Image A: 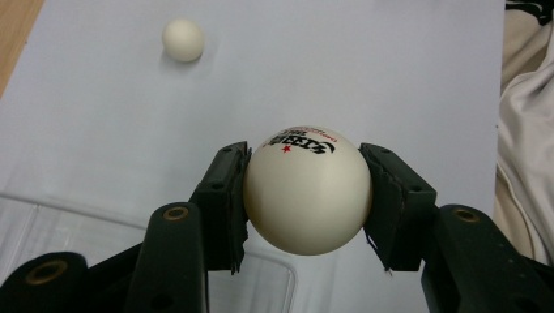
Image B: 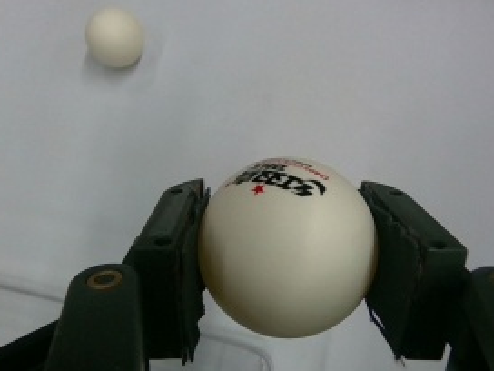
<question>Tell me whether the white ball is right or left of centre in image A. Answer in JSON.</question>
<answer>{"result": "left"}</answer>
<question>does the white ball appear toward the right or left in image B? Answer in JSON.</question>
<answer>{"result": "left"}</answer>
